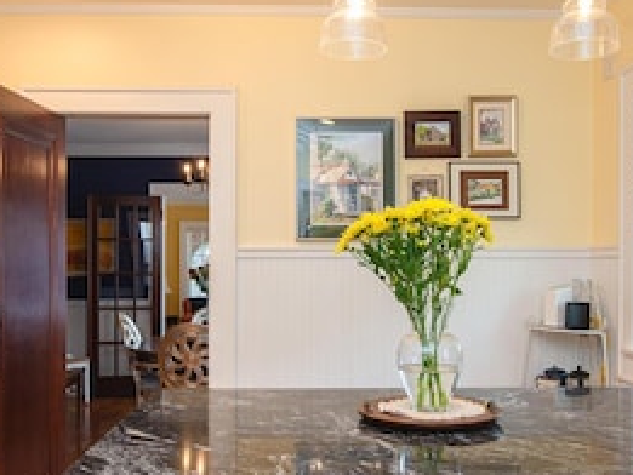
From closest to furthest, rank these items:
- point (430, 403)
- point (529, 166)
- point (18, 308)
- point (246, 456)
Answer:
point (246, 456)
point (430, 403)
point (18, 308)
point (529, 166)

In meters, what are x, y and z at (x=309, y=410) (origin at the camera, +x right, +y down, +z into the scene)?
(-0.02, 0.47, 1.92)

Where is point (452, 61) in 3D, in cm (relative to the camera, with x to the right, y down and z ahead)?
(68, -88, 370)

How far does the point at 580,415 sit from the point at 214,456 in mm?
993

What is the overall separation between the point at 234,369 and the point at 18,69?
5.99ft

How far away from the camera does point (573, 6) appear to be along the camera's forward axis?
1962 mm

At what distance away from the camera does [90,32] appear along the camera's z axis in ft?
11.9

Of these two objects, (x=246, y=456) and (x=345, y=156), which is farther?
(x=345, y=156)

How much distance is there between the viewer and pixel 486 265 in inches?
144

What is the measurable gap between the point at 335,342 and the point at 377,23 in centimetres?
196

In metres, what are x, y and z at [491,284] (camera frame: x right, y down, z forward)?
(0.88, 0.24, 3.66)

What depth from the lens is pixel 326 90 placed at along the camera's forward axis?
365 centimetres

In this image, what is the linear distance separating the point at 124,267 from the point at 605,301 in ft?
17.1

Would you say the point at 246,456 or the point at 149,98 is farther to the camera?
the point at 149,98

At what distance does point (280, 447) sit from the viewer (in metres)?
1.53

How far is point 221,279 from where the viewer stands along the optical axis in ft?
11.8

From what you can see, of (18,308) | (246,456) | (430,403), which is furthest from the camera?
(18,308)

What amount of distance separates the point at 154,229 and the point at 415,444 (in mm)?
6325

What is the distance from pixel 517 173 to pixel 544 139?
0.22 metres

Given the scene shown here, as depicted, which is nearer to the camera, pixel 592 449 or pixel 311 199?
pixel 592 449

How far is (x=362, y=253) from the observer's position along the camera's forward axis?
5.62 ft

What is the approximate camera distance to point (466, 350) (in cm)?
365

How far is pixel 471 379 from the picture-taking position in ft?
12.1
